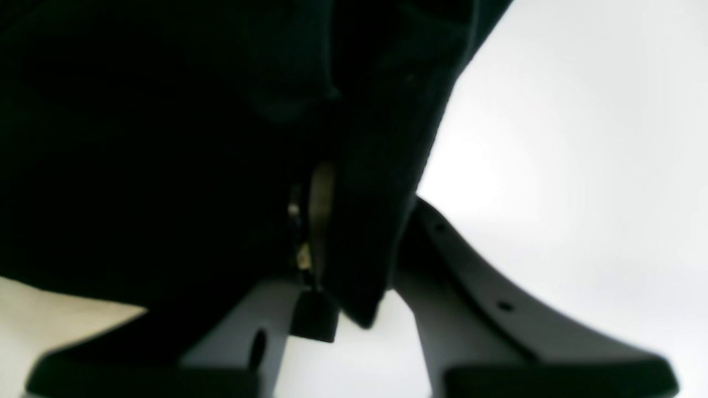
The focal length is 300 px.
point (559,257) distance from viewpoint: 106 millimeters
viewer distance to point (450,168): 112 millimeters
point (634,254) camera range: 104 millimeters
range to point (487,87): 113 millimeters
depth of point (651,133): 107 millimeters
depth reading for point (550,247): 107 millimeters
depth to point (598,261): 105 millimeters
